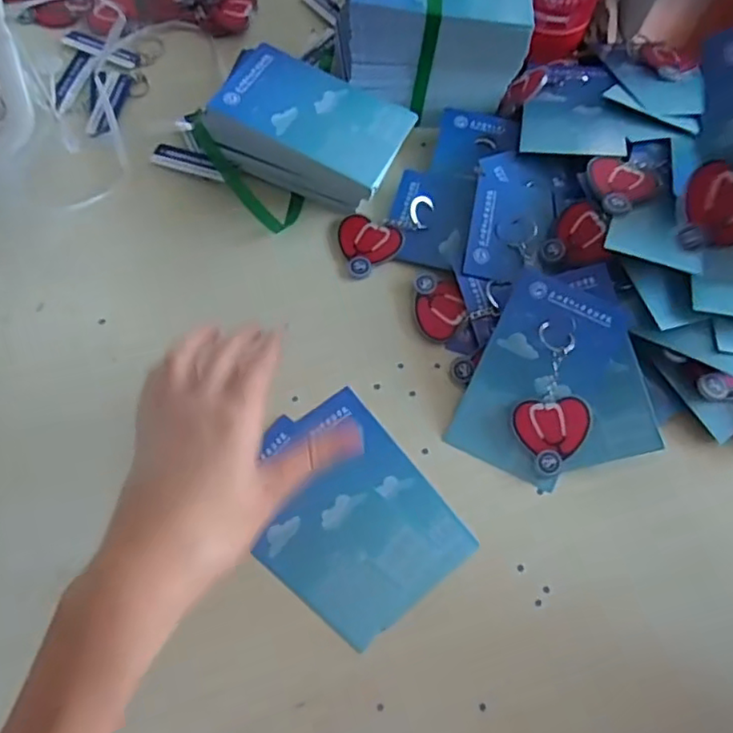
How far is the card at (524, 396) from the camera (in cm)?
42.6
